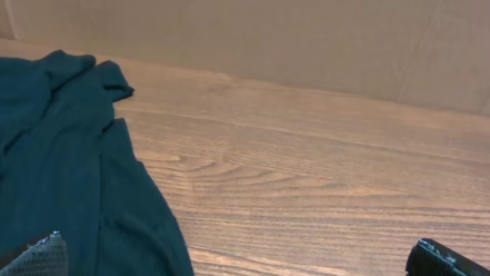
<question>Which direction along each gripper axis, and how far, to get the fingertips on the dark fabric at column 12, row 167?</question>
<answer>Left by 8.2 inches, down by 4.3 inches, forward by 8.2 inches</answer>
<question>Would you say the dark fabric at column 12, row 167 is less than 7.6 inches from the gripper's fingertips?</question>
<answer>No</answer>
